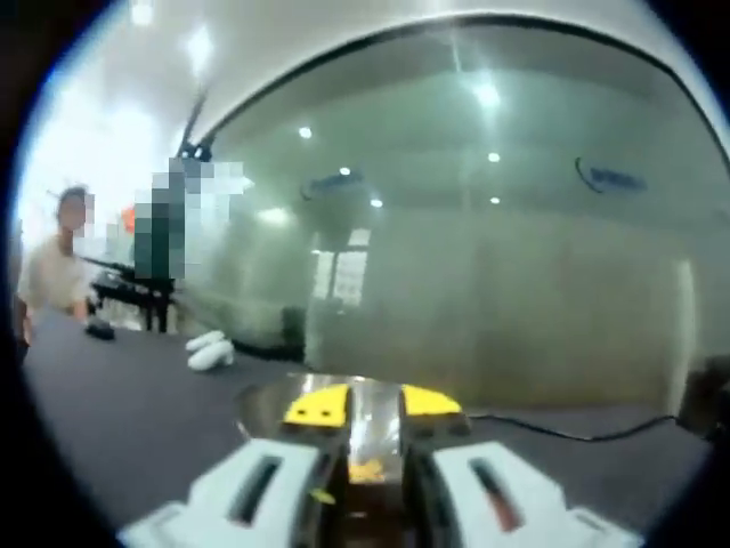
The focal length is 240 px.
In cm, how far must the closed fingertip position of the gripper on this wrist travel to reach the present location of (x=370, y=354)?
45.0

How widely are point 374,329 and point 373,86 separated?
0.866m

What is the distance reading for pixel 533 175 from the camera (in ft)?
1.403

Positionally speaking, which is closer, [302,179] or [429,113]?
[429,113]

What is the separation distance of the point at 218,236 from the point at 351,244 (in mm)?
864

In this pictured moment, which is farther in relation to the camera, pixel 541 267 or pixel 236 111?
pixel 236 111

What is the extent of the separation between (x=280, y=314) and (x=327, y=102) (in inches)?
34.50

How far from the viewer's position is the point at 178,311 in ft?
4.089

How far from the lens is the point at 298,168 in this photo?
2.597 ft

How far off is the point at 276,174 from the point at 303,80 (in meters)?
0.724

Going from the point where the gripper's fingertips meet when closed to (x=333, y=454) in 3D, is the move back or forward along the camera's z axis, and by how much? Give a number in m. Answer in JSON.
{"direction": "back", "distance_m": 0.073}

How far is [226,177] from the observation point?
1135mm

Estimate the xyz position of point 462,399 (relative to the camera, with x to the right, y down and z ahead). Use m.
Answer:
(0.183, 0.258, 0.437)

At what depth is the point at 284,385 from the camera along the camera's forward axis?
0.231 m

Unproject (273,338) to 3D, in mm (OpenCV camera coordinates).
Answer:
(-337, 202, 720)

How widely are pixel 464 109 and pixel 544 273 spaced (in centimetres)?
49.5

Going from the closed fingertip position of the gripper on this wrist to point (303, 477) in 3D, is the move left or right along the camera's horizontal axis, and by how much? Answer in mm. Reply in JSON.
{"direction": "left", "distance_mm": 29}

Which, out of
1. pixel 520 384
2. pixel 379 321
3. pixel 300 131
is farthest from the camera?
pixel 300 131

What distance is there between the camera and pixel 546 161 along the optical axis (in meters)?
0.411

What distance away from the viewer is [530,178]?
0.430 m

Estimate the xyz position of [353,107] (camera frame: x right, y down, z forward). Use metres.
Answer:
(-0.084, -0.626, 0.725)

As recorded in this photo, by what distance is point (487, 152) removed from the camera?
19.11 inches

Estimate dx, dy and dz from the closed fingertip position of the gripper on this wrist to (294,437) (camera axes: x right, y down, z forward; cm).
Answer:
(-3.7, -0.4, -6.6)

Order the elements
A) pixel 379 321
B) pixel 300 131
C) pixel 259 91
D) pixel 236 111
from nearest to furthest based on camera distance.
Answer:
pixel 379 321 < pixel 300 131 < pixel 259 91 < pixel 236 111

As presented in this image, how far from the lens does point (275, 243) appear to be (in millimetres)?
779

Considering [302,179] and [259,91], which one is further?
[259,91]

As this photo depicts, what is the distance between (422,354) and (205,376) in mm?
453
